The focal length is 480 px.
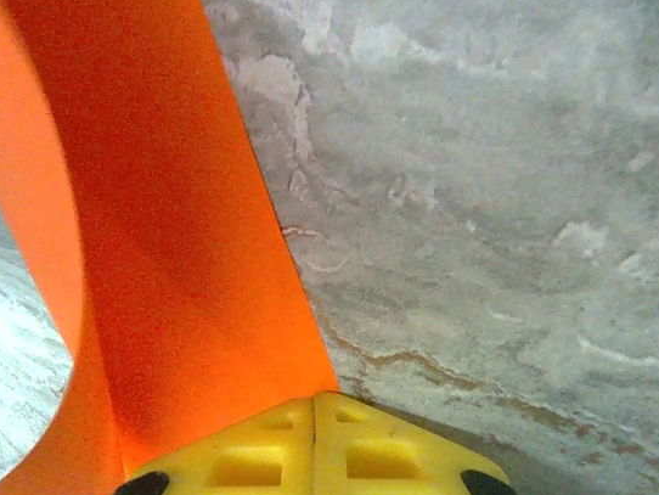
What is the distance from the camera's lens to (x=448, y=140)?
0.07 m

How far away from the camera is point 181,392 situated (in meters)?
0.11

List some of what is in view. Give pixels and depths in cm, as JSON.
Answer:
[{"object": "sheet", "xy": [150, 228], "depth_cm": 9.4}]

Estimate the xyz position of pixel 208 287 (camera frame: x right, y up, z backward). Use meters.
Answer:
(-0.024, -0.008, -0.093)

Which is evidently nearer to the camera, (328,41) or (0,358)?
(328,41)

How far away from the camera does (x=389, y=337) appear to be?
3.19 inches

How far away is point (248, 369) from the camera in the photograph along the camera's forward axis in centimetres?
9.7

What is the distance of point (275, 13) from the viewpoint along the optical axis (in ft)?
0.23

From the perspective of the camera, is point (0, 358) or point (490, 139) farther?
point (0, 358)

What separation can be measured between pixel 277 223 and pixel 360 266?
0.055 feet

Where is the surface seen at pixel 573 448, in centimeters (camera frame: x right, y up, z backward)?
(3.5, -2.9, -7.1)

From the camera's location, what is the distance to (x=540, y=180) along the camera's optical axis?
0.198 feet

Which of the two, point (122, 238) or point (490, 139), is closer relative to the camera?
point (490, 139)

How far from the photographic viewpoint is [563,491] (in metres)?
0.07

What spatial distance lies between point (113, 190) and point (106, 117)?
0.048 ft

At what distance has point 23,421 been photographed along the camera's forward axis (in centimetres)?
19.9

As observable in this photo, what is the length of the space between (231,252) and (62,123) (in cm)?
4.7
